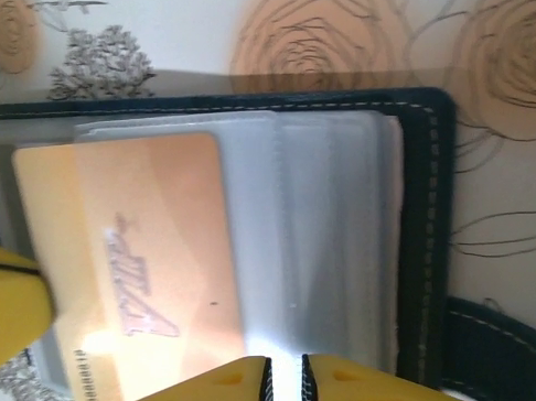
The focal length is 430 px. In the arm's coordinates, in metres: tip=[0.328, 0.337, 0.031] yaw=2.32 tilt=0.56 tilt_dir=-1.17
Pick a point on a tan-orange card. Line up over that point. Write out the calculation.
Tan-orange card: pixel (136, 266)
Spot straight below the gripper: (292, 368)
Error right in the image ≈ -0.036 m
Error up in the image ≈ 0.021 m
Image right, in the arm's axes = (cos(yaw), sin(yaw)) = (cos(2.32), sin(2.32)) = (-0.681, 0.732)
Image up, in the arm's axes = (-sin(yaw), cos(yaw)) = (-0.732, -0.681)
Move = error right · image right + error up · image up = -0.036 · (-0.681, 0.732) + 0.021 · (-0.732, -0.681) = (0.009, -0.041) m
Target = tip + move = (0.328, 0.337) + (0.009, -0.041) = (0.337, 0.296) m
Length of the move = √(0.009² + (-0.041)²) = 0.042 m
Lined up before moving (within 0.02 m)? 0.042 ≥ 0.02, so no
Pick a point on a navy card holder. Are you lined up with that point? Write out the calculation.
Navy card holder: pixel (428, 221)
Spot straight below the gripper: (292, 368)
Error right in the image ≈ 0.025 m
Error up in the image ≈ 0.034 m
Image right, in the arm's axes = (cos(yaw), sin(yaw)) = (cos(2.32), sin(2.32)) = (-0.681, 0.732)
Image up, in the arm's axes = (-sin(yaw), cos(yaw)) = (-0.732, -0.681)
Move = error right · image right + error up · image up = 0.025 · (-0.681, 0.732) + 0.034 · (-0.732, -0.681) = (-0.042, -0.005) m
Target = tip + move = (0.328, 0.337) + (-0.042, -0.005) = (0.286, 0.332) m
Length of the move = √((-0.042)² + (-0.005)²) = 0.042 m
Lined up (within 0.02 m)? 0.042 ≥ 0.02, so no
